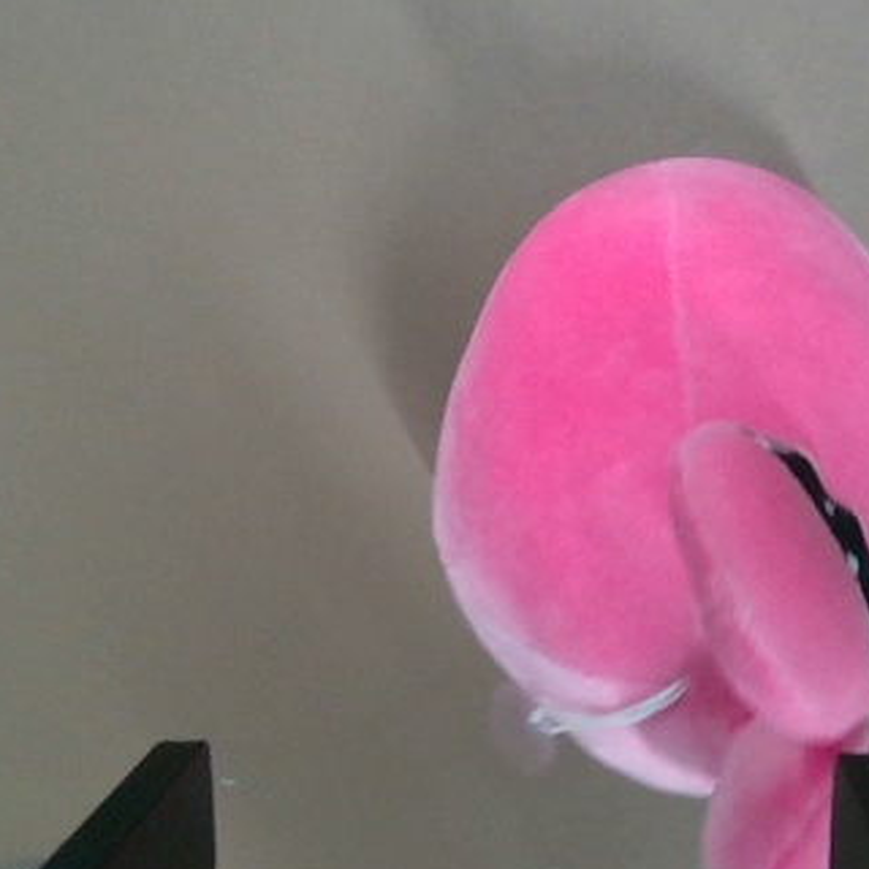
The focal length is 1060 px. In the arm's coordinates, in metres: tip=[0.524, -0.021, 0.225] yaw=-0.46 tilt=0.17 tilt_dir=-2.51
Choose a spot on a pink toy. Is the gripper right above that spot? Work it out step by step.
Pink toy: pixel (691, 479)
Going straight down, the gripper lands at: (572, 601)
Offset right in the image ≈ 0.027 m
Offset up in the image ≈ 0.041 m
Image right, in the arm's axes = (cos(yaw), sin(yaw)) = (cos(-0.46), sin(-0.46)) = (0.896, -0.444)
Image up, in the arm's axes = (-sin(yaw), cos(yaw)) = (0.444, 0.896)
Move = offset right × image right + offset up × image up = 0.027 × (0.896, -0.444) + 0.041 × (0.444, 0.896) = (0.042, 0.025) m
Goal = tip + move = (0.524, -0.021) + (0.042, 0.025) = (0.566, 0.004) m
Distance to move = √(0.042² + 0.025²) = 0.049 m
Lined up (within 0.02 m)? 0.049 ≥ 0.02, so no
